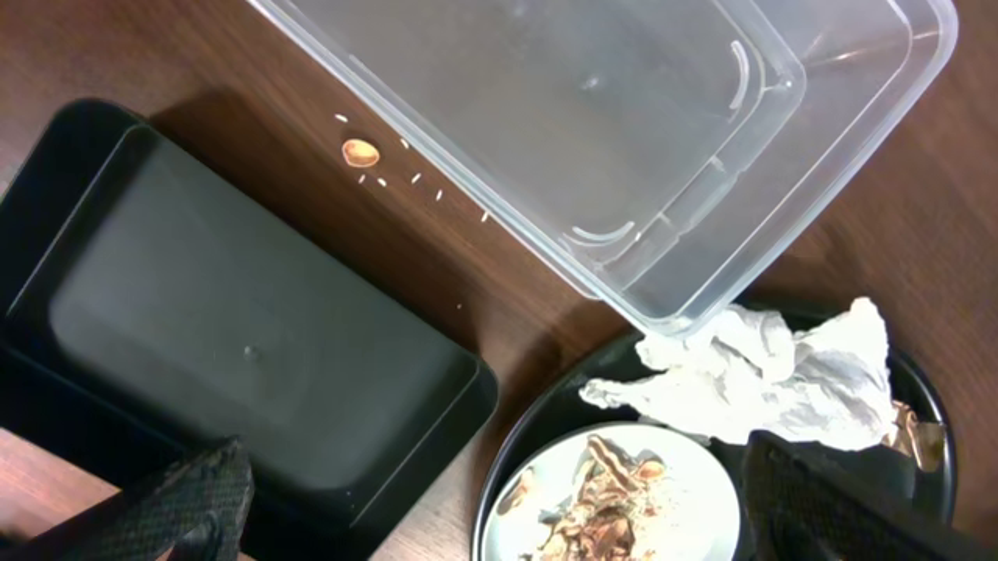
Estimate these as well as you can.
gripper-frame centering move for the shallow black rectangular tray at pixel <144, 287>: 21.5 centimeters left; 6.4 centimeters down
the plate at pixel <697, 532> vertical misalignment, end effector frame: 25.6 centimeters down
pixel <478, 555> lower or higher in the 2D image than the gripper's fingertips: lower
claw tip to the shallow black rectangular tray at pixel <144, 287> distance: 30.0 centimeters
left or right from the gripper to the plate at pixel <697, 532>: right
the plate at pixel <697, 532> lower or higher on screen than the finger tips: lower
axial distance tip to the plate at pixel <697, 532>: 18.0 centimeters
